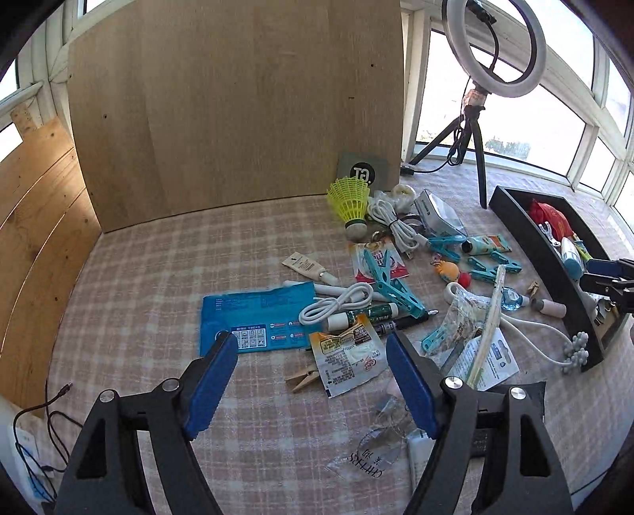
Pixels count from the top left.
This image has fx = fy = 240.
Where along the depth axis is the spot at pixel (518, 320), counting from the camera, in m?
0.208
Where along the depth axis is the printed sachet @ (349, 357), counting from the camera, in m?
0.192
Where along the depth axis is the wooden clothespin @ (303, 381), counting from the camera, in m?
0.186
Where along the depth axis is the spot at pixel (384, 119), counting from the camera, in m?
0.298
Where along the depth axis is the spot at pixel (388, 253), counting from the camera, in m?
0.268
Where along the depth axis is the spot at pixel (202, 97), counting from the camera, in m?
0.246
